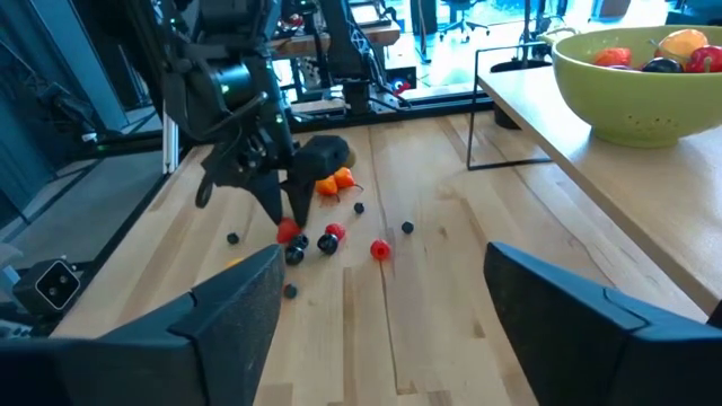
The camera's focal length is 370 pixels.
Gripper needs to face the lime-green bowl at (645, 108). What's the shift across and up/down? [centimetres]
Right by 18.4 centimeters; up by 2.9 centimeters.

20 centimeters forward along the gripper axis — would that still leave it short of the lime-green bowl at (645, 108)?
No.

